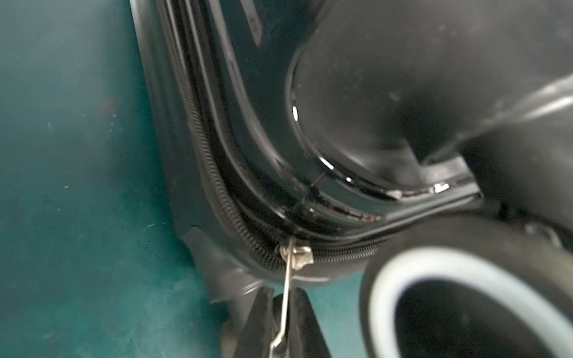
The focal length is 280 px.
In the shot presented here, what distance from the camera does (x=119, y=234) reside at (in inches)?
7.75

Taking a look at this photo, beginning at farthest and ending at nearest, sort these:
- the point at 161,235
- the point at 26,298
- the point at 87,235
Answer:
the point at 161,235, the point at 87,235, the point at 26,298

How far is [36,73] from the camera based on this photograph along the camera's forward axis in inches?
7.84

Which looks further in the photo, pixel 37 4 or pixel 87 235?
pixel 37 4

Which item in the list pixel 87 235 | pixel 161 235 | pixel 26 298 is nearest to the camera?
pixel 26 298

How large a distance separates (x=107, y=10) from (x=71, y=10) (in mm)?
29

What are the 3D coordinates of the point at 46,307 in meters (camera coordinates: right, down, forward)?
(-0.139, 0.069, 0.166)

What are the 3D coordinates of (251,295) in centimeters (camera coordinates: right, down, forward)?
(-2.1, 6.3, 16.9)

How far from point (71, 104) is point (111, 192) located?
7.2 cm

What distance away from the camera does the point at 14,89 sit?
189 millimetres

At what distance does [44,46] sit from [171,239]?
0.571ft

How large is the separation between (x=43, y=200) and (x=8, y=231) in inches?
0.88

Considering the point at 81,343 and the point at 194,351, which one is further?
the point at 194,351

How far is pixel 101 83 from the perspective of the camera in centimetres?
22.2

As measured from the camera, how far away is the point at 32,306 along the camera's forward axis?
16.3 cm

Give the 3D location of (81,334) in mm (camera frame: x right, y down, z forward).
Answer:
(-122, 85, 172)

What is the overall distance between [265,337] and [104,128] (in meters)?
0.207

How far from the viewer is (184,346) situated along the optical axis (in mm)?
198

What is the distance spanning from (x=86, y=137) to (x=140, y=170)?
4.4 cm

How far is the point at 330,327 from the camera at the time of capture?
10.17 inches

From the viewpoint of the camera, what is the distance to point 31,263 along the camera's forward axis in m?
0.168

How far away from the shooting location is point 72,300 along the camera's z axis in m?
0.173
